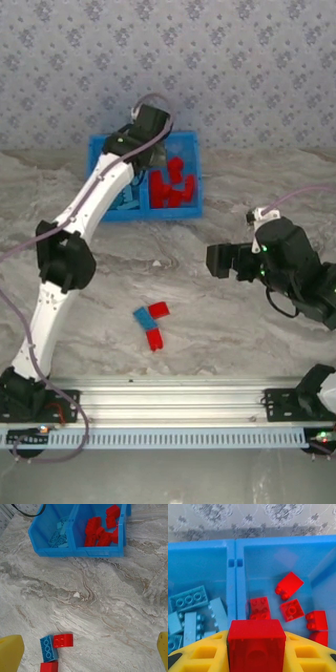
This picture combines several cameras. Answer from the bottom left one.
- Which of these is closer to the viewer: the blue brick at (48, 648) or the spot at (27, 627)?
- The blue brick at (48, 648)
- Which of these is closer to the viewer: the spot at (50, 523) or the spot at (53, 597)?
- The spot at (53, 597)
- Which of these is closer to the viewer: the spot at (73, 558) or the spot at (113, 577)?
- The spot at (113, 577)
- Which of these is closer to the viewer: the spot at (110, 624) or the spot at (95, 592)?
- The spot at (110, 624)
